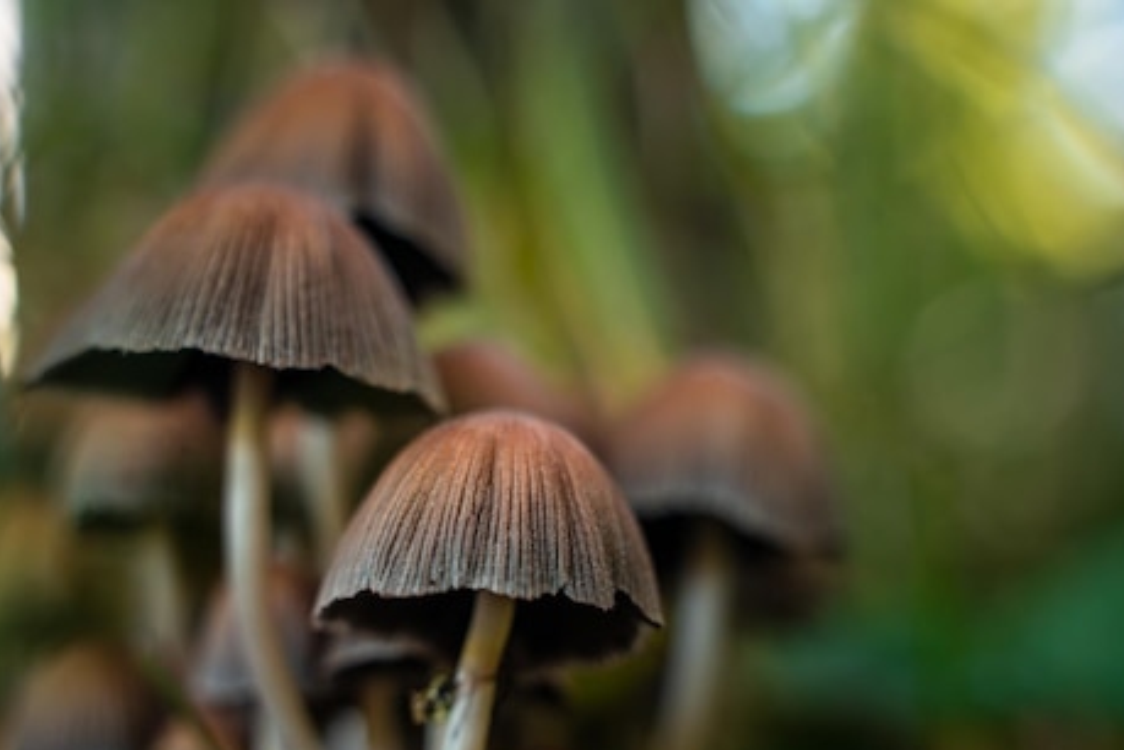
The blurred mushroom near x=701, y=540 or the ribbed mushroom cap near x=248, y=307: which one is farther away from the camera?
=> the blurred mushroom
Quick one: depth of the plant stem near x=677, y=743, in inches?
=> It's 9.2 in away.
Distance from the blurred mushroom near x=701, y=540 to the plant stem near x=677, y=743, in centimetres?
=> Best guess: 2.4 cm.
